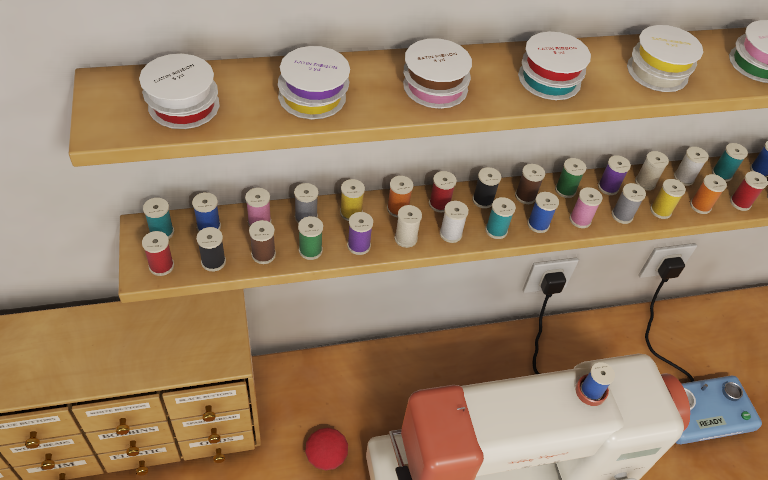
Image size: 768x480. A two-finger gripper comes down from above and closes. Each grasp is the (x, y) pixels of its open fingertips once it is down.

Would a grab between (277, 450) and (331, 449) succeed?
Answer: No

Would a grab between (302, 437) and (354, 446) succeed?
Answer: Yes

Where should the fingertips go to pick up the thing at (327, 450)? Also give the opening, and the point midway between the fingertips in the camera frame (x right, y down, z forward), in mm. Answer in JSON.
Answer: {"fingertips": [[299, 452], [353, 454]], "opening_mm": 87, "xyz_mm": [-93, 342, 1180]}

